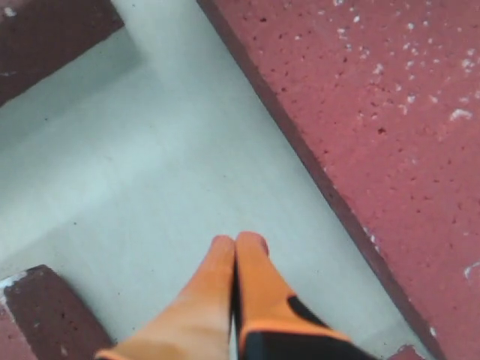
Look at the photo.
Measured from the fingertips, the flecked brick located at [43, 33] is 128 mm away.
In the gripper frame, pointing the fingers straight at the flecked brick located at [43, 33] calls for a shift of 83 mm left and 68 mm up.
